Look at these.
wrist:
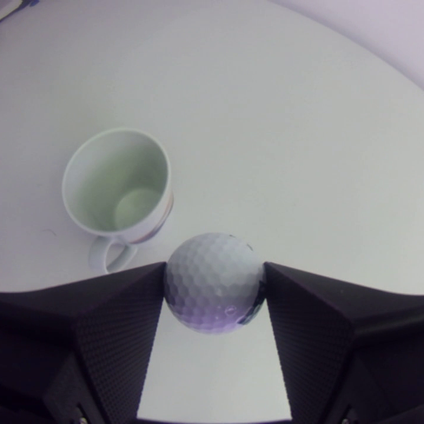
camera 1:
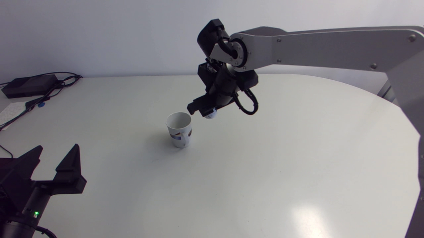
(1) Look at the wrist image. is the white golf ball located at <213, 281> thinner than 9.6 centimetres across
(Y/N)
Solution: Y
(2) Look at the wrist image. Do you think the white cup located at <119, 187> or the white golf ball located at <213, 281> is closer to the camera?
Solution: white golf ball
